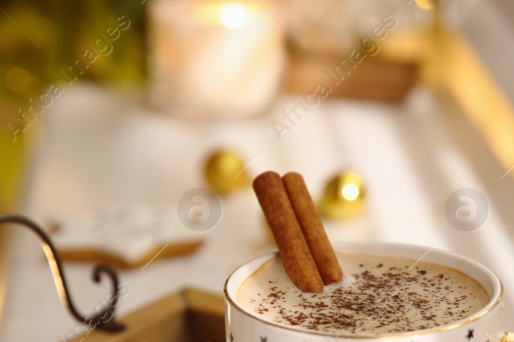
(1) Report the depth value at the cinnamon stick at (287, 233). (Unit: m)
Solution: Around 0.437 meters.
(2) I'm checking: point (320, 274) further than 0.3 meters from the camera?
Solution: Yes.
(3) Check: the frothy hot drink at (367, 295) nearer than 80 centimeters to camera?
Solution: Yes.
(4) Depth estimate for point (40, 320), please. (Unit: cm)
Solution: Around 63.5 centimeters.
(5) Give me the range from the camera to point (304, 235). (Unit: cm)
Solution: Around 44.4 centimeters.
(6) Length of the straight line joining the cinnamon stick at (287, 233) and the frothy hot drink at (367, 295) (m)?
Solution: Around 0.036 meters.
